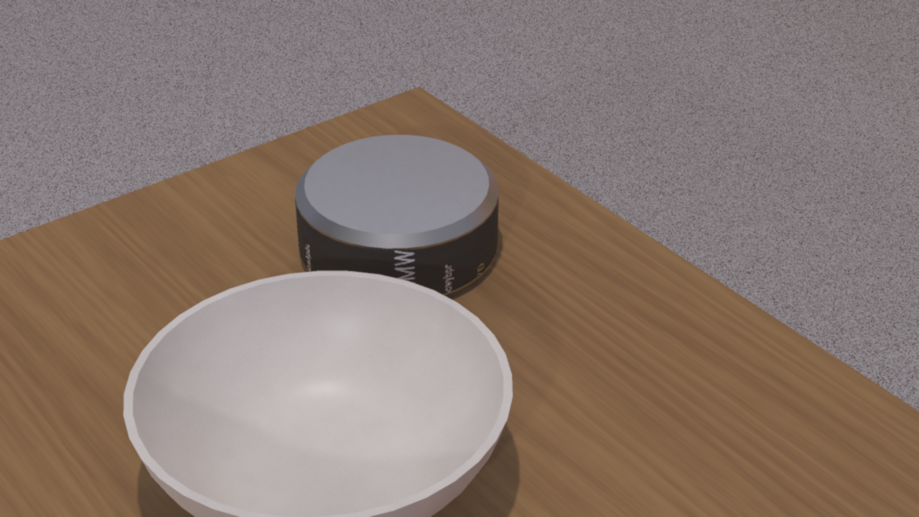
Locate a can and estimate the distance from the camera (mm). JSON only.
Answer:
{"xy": [399, 212], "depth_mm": 602}

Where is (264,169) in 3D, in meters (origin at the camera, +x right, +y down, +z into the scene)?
(-0.091, -0.042, 0.694)

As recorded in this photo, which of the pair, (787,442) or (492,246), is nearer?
(787,442)

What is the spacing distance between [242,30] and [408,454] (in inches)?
67.15

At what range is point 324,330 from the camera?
0.559 m

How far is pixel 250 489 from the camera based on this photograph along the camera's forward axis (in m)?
0.516

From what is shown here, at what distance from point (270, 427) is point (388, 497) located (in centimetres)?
5.7

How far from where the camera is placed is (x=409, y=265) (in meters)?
0.594

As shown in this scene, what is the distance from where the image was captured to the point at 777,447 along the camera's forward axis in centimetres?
54.1

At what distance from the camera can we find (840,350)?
1566 millimetres

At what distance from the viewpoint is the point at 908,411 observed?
0.558m

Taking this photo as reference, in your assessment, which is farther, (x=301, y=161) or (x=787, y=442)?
(x=301, y=161)

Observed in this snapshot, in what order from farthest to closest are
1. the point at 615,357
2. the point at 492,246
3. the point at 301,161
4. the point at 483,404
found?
the point at 301,161
the point at 492,246
the point at 615,357
the point at 483,404

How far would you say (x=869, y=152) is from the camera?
189.2cm

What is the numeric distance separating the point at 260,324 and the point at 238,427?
0.040 m

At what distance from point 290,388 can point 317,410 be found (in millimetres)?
14

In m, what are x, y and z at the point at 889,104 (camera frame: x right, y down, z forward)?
(0.575, -0.206, 1.993)

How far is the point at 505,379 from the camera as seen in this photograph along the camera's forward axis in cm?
50.7
